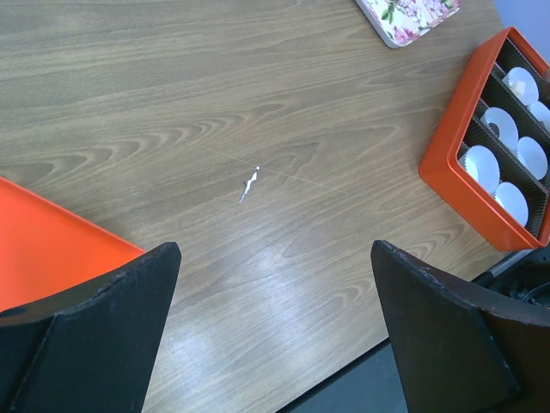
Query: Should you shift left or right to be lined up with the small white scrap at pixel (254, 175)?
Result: Left
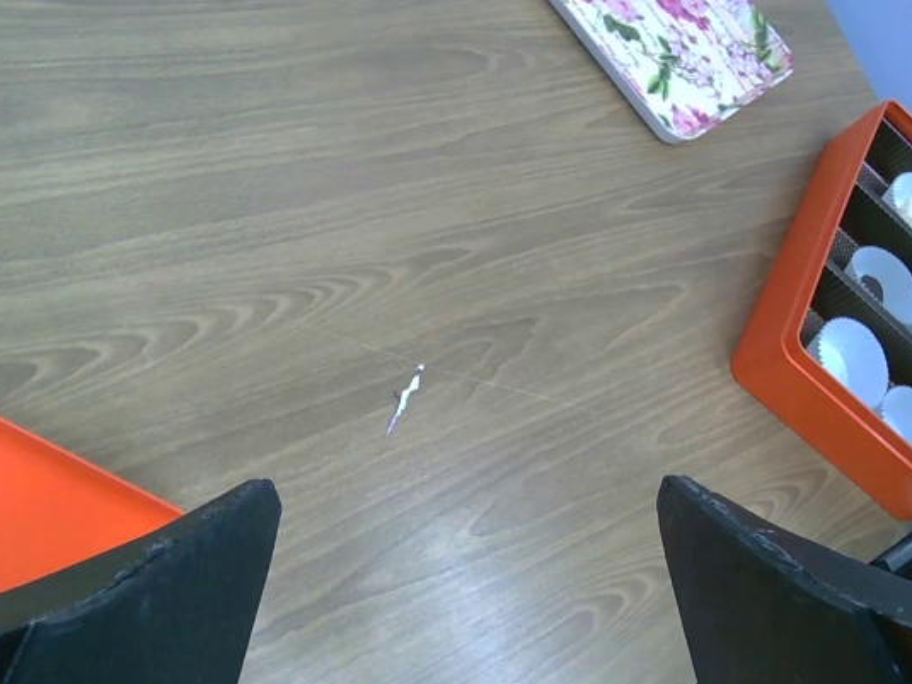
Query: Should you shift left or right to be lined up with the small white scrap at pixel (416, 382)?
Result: Left
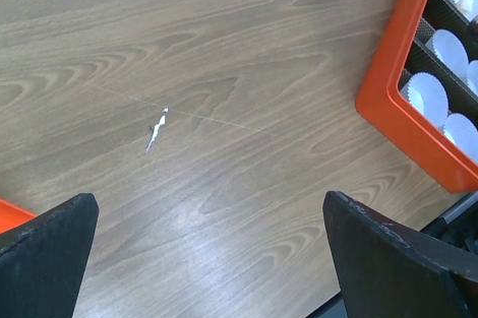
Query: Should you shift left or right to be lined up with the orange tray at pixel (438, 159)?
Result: Right
